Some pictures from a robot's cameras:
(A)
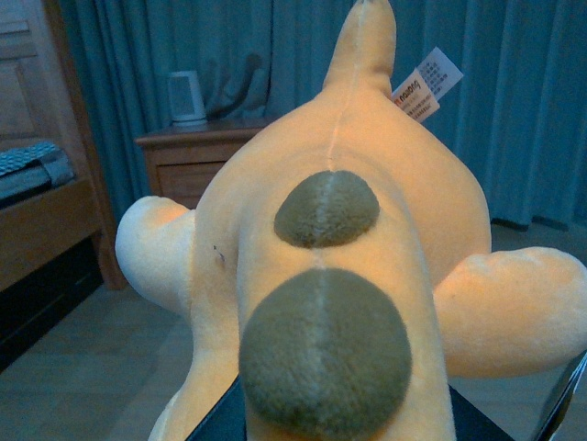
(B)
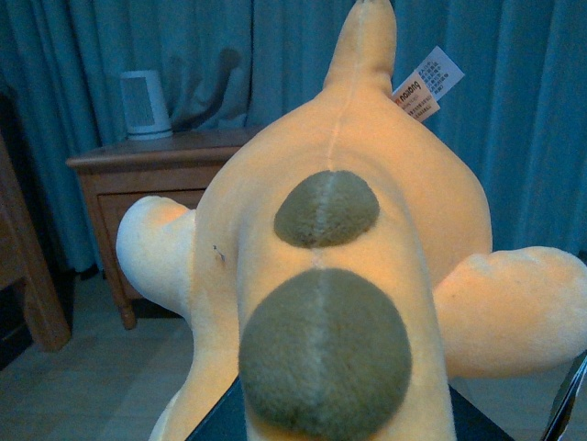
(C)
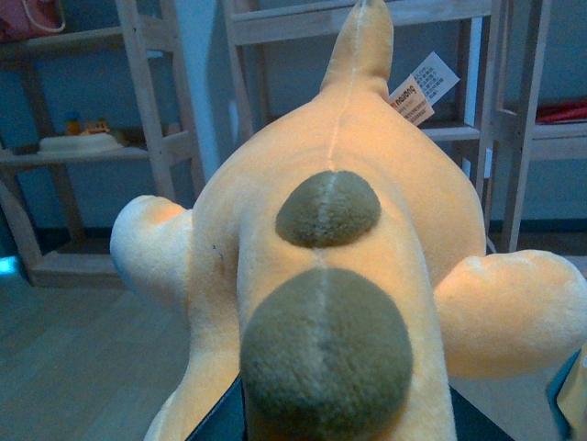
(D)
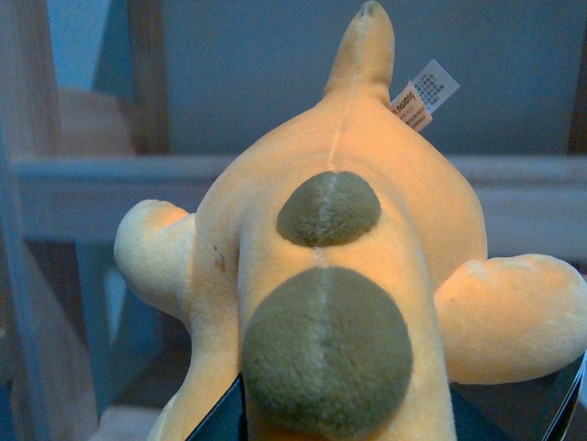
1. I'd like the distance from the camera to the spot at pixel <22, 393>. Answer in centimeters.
36.3
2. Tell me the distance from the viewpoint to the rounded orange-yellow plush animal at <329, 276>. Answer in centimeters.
6.5
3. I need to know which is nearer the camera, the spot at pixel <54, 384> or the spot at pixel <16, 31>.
spot at pixel <16, 31>
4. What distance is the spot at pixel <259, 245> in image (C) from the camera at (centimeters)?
7.5
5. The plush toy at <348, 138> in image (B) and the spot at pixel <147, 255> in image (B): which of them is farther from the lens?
spot at pixel <147, 255> in image (B)
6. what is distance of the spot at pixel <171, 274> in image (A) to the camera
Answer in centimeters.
13.3
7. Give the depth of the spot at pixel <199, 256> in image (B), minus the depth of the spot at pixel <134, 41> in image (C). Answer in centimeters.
-79.3
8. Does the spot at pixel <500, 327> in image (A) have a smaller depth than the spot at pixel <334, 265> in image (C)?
no
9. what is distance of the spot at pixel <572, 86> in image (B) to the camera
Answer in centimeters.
100.5
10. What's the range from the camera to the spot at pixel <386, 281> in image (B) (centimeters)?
6.4
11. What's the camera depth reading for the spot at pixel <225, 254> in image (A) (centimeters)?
11.6
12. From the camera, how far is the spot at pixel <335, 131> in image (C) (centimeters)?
12.4
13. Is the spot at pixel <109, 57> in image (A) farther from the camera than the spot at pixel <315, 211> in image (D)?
yes
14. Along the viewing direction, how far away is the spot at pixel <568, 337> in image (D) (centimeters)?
10.9
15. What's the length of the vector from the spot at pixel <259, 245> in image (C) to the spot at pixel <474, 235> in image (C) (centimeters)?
9.0
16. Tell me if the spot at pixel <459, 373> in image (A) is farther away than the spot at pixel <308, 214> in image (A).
yes
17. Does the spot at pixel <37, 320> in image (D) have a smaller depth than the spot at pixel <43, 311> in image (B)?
yes
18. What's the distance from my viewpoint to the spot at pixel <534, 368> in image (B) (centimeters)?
10.4
